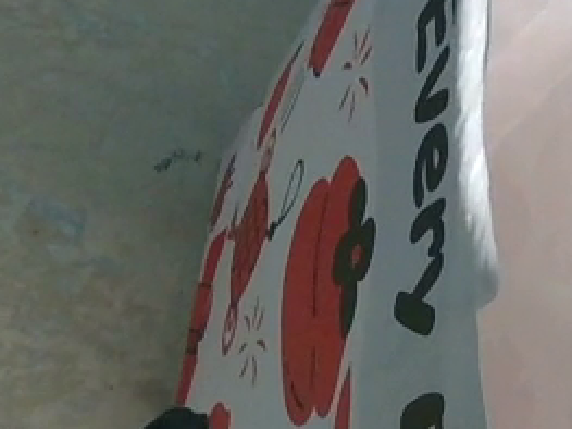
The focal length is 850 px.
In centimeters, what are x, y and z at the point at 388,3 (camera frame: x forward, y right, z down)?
(14.9, 1.8, -3.8)

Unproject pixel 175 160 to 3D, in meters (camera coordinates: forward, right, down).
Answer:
(0.389, -0.047, -0.024)

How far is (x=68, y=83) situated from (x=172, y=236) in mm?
80

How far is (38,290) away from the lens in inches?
13.88

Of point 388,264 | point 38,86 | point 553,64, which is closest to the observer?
point 388,264

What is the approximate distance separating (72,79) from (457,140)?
306 millimetres

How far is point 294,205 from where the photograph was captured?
19.6cm

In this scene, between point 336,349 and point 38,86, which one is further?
point 38,86

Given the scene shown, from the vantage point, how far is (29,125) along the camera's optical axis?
374 millimetres

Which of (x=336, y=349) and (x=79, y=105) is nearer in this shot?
(x=336, y=349)

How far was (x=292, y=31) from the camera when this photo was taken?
433 millimetres

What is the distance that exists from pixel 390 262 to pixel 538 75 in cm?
15.2

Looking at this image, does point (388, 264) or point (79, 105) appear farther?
point (79, 105)

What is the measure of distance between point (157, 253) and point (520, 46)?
187mm

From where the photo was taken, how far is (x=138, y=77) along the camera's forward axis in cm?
39.8

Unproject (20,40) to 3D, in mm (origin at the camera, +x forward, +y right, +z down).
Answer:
(386, -112, -75)

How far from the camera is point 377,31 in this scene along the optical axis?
0.499 ft

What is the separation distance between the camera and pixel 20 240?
0.357m

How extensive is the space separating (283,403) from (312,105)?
65 millimetres

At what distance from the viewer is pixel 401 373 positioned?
0.391 feet

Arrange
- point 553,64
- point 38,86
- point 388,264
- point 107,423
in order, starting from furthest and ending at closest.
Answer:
point 38,86 → point 107,423 → point 553,64 → point 388,264

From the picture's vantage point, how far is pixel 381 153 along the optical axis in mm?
139

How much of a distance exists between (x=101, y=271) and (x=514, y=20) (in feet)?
0.665
